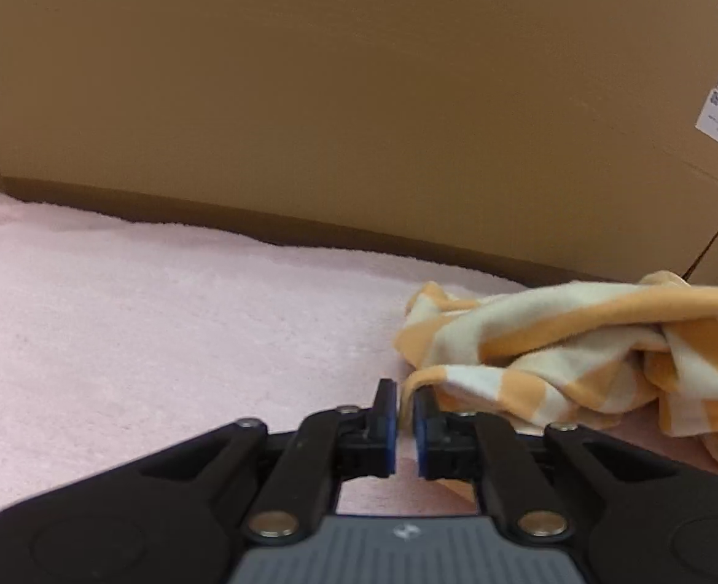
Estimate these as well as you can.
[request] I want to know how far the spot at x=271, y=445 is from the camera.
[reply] ~9.7 cm
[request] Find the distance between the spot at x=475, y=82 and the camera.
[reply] ~28.4 cm
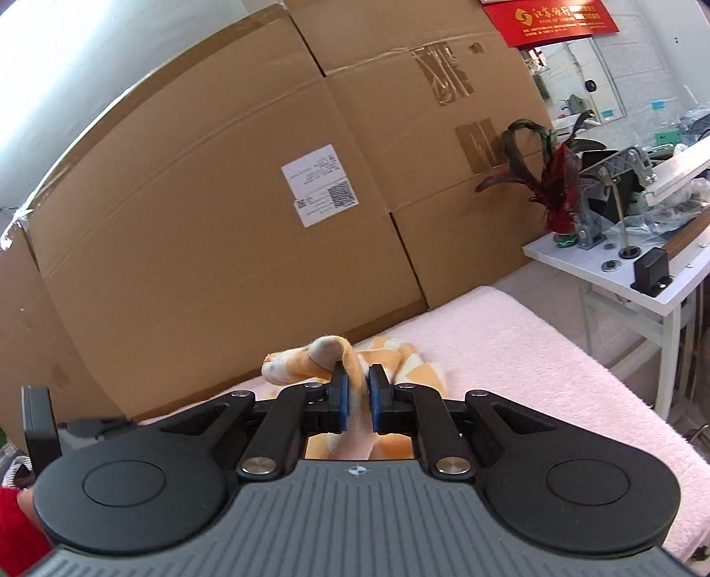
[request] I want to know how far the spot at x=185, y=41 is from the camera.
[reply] ~96.1 cm
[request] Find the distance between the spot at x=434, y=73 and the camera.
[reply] ~39.7 cm
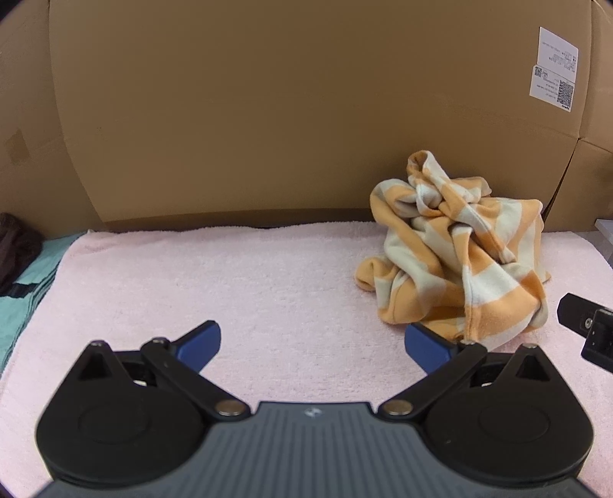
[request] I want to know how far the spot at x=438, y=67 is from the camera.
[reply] ~21.7 cm
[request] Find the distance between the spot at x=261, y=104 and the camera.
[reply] ~26.5 cm
